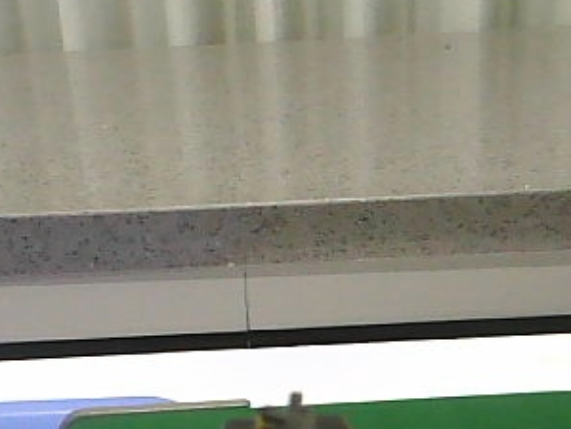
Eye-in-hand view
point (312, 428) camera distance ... 4 in
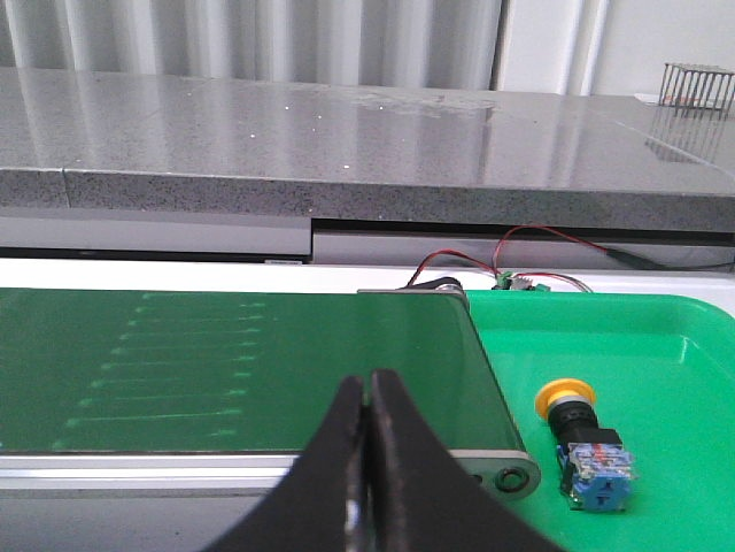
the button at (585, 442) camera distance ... 13 in
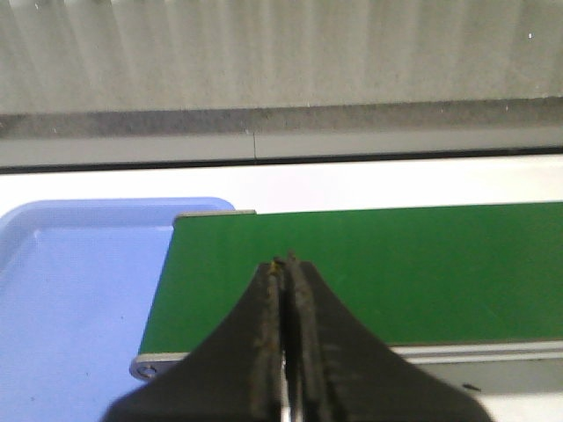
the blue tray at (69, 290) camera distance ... 17 in
